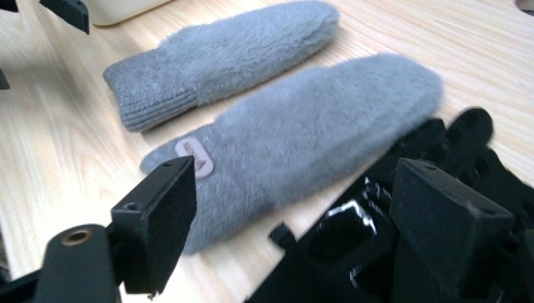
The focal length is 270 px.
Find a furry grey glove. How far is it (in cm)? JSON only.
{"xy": [297, 135], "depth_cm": 18.6}
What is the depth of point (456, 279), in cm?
6.7
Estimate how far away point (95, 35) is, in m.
0.33
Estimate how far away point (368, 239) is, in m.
0.16
